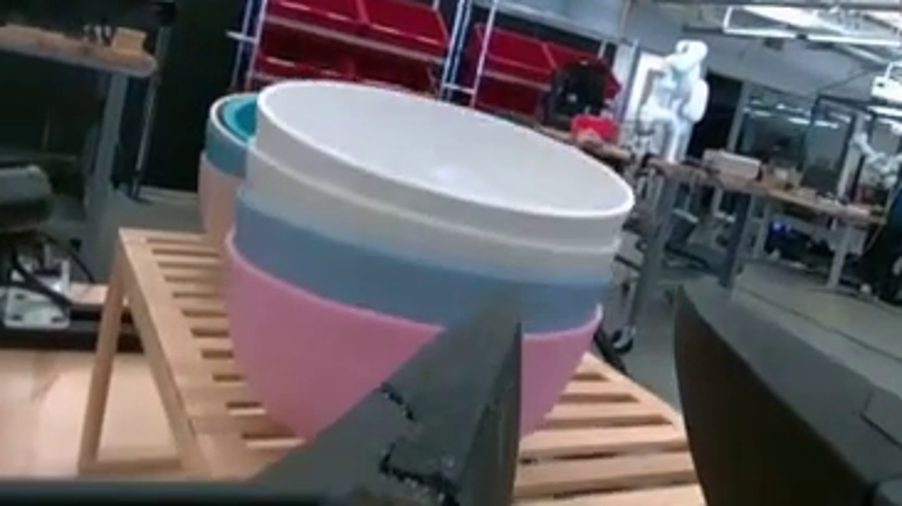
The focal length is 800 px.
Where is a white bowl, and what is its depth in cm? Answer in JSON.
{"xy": [411, 151], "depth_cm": 34.5}
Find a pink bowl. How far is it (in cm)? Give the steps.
Location: (213, 183)
Opposite edges: (219, 169), (219, 245)
Apparent size = 245 - 169 = 76 px
True size ≈ 4.4 cm
Distance = focal length × true size / apparent size = 800 × 4.4 / 76 = 46.3 cm
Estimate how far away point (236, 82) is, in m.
4.554
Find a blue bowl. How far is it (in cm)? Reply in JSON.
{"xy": [423, 290], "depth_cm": 25.3}
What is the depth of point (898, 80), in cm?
599.4
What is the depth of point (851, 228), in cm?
643.0
